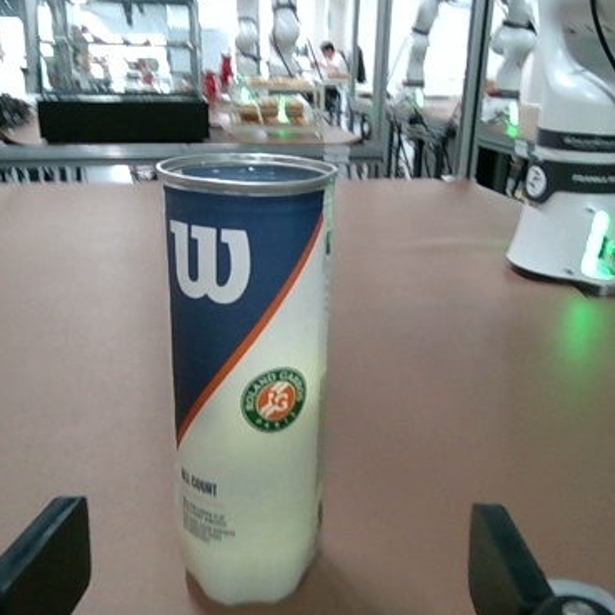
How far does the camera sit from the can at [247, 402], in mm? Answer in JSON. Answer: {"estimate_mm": 271}
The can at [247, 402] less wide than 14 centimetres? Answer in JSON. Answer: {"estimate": true}
